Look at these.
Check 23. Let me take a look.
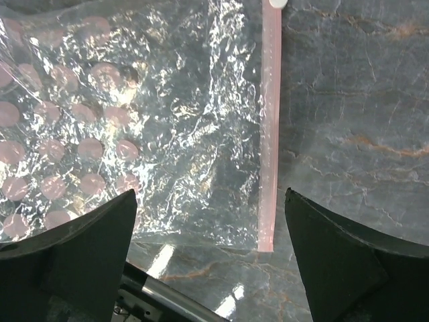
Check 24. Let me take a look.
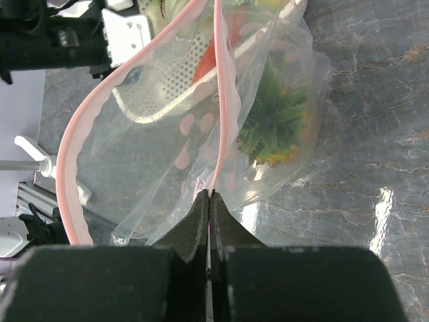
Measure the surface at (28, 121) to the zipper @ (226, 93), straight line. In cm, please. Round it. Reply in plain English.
The zipper @ (226, 93) lies at a distance from the surface at (28, 121) of about 88 cm.

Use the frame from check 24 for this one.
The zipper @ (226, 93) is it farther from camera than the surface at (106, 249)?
yep

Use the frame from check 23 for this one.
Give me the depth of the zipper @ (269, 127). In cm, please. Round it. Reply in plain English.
The zipper @ (269, 127) appears at a camera distance of 26 cm.

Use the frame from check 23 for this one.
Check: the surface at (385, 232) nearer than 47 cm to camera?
yep

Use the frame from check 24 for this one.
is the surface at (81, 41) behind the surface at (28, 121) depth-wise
nope

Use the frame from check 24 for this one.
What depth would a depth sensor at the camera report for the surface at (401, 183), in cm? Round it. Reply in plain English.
Seen from the camera, the surface at (401, 183) lies at a depth of 32 cm.

